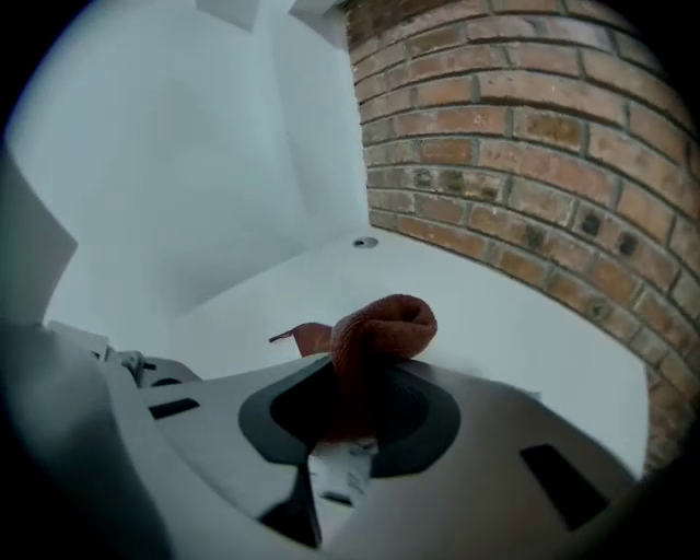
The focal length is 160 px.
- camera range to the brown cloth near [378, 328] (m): 0.09
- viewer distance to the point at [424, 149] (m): 0.28
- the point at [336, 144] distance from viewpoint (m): 0.37
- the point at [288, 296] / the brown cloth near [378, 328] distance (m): 0.26
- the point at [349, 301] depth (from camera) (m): 0.28
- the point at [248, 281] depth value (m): 0.38
